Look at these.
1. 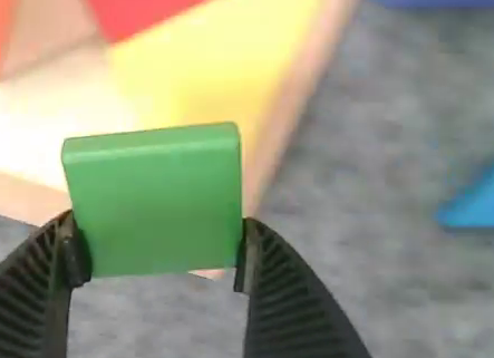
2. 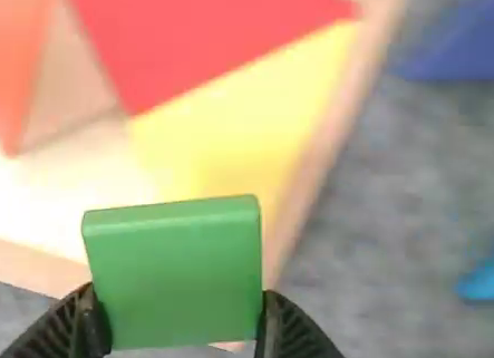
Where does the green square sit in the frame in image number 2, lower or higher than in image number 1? lower
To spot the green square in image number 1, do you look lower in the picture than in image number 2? no
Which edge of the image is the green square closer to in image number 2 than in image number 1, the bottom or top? bottom
